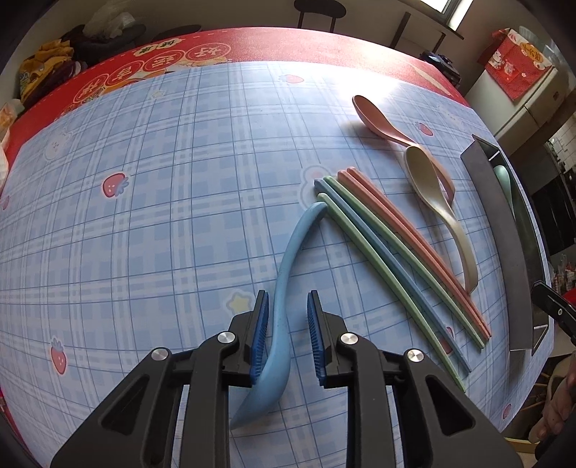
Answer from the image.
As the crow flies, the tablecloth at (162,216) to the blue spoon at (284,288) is ninety-nine millimetres.
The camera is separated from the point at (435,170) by one hundred seventy-five millimetres.
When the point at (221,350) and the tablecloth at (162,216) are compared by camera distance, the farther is the tablecloth at (162,216).
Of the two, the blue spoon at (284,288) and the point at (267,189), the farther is the point at (267,189).
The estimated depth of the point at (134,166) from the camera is one hundred fifty millimetres.
